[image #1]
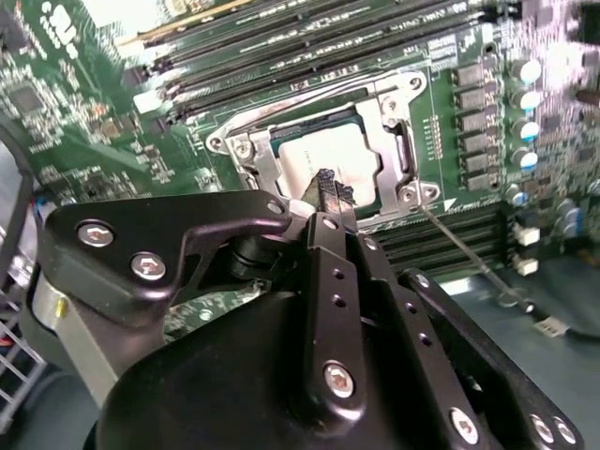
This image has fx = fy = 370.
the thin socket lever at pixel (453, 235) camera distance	7.9 inches
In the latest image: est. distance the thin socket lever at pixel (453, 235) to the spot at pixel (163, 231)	6.5 inches
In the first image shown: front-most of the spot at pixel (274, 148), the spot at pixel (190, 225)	the spot at pixel (190, 225)
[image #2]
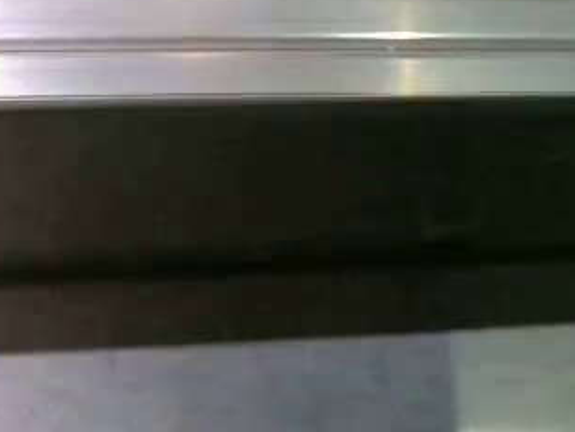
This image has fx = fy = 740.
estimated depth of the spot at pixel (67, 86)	8.1 inches
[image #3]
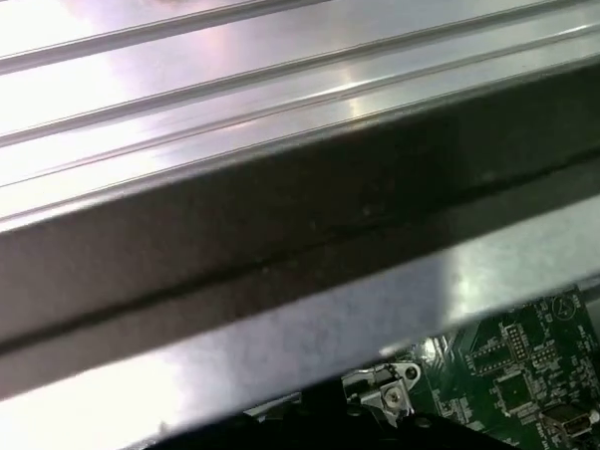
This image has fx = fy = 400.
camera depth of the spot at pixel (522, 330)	7.4 inches
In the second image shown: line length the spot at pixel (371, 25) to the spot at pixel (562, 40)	2.4 inches
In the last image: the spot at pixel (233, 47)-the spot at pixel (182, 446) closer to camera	the spot at pixel (182, 446)
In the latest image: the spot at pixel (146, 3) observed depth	8.2 inches
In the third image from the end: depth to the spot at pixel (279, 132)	6.6 inches
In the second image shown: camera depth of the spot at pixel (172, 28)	8.5 inches
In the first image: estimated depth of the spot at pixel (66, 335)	2.8 inches
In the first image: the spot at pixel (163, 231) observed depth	3.2 inches
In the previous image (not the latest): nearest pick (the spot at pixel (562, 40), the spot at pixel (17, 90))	the spot at pixel (17, 90)
